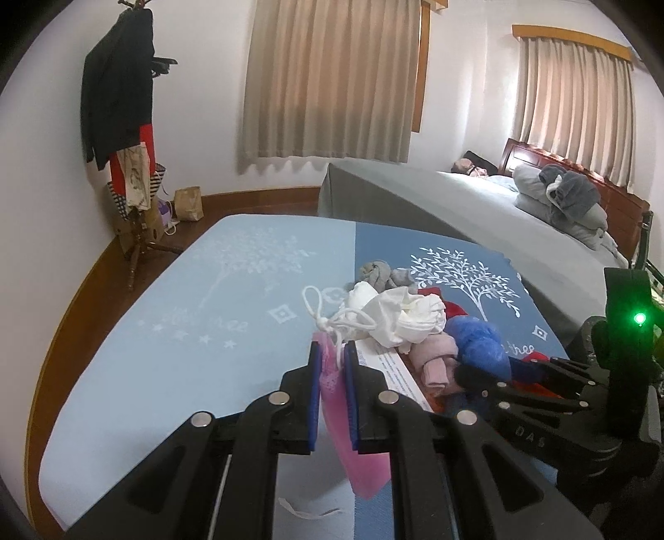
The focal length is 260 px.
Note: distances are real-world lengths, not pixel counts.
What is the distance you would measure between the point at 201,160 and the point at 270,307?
190.6 cm

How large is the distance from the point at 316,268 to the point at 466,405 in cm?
25.3

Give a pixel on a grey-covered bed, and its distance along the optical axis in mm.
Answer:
(457, 208), 884 mm

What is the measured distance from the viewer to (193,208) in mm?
1679

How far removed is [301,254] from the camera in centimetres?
37.2

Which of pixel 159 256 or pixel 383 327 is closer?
pixel 383 327

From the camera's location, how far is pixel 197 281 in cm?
29.7

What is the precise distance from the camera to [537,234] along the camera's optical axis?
818mm

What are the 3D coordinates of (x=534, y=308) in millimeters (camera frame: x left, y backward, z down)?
(-319, -305, 41)

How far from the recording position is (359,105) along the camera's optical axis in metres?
1.735

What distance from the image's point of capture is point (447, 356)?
17.3 cm

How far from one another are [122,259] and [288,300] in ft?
4.990

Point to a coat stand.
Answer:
[125,103]

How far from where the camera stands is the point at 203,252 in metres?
0.356

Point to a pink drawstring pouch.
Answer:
(332, 374)

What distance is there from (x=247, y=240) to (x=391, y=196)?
0.842 meters

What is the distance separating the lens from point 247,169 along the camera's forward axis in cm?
181.6

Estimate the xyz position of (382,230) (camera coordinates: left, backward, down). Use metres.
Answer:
(-0.096, -0.466, -0.099)

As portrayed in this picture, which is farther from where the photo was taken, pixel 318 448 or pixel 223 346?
pixel 223 346

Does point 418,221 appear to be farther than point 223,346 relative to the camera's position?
Yes

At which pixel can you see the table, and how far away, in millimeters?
(157, 332), 218 millimeters
